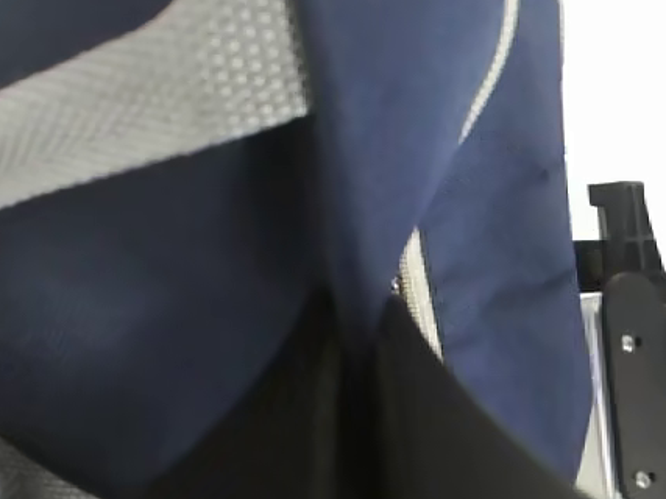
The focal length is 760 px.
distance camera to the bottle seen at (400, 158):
no bottle in this image
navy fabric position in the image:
(128, 300)
